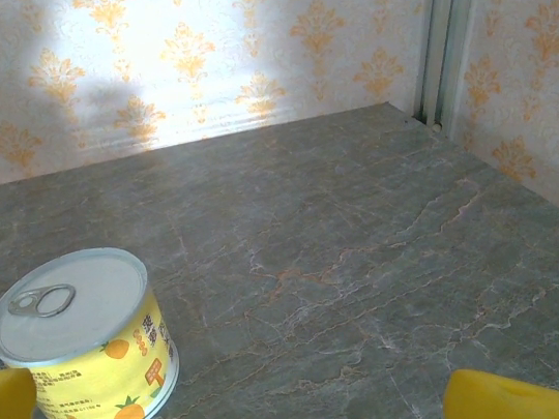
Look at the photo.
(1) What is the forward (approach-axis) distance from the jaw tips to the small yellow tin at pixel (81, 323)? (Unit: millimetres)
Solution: 71 mm.
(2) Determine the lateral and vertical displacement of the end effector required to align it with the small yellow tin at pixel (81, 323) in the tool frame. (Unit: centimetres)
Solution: Left by 7 cm; down by 4 cm.
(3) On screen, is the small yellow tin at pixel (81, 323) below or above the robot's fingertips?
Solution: Above.
